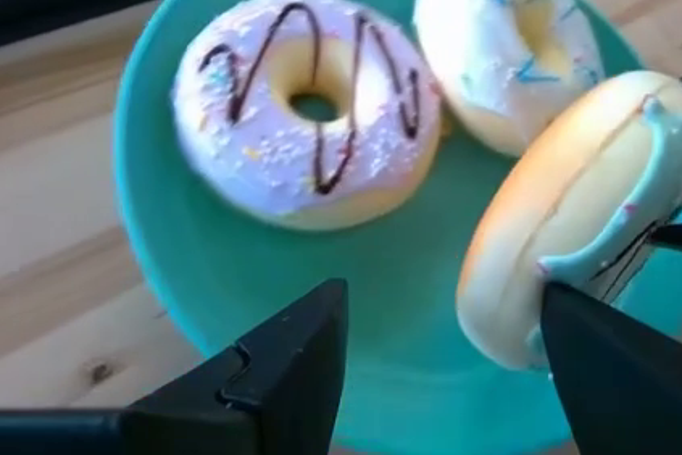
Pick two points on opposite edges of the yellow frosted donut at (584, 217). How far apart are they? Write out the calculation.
Physical size: about 7.2 cm
Edge pixels: (477, 349), (681, 80)
Size in pixels = sqrt((681 - 477)^2 + (349 - 80)^2) = 338 px
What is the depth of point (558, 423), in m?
0.148
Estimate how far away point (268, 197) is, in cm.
14.5
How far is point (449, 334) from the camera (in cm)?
17.0
